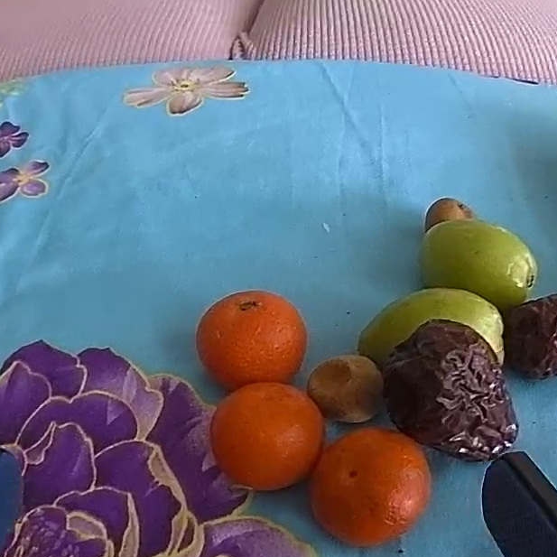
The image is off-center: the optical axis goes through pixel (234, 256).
camera frame is x forward, y left, z up. where is the large wrinkled dark-brown date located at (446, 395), in m? (0.150, -0.057, -0.030)
